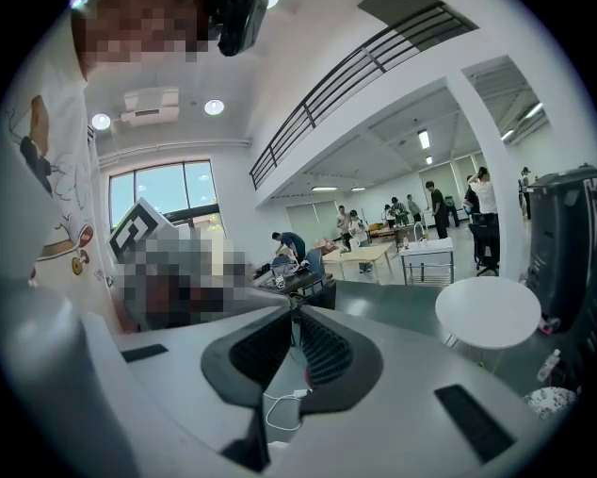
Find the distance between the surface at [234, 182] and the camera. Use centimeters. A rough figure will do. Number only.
460
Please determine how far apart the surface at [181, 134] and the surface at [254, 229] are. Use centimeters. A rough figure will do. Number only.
401
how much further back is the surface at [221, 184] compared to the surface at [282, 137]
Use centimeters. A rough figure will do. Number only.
126
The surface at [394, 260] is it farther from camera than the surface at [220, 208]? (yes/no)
No.
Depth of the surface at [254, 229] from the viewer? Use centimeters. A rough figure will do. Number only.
493
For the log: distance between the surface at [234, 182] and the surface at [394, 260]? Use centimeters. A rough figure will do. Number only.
554
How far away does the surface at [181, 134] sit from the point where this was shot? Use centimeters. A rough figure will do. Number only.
302
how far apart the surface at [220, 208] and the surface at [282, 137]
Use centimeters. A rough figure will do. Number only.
294
